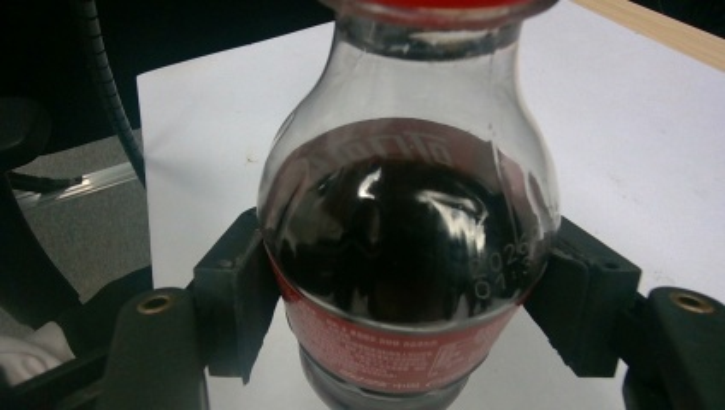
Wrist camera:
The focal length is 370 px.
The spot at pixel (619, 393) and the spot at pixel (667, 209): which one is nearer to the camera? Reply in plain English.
The spot at pixel (619, 393) is nearer the lens.
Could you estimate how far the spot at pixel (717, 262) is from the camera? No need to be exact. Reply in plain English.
The spot at pixel (717, 262) sits about 0.21 m away.
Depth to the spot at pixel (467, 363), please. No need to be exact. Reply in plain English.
Roughly 0.08 m.
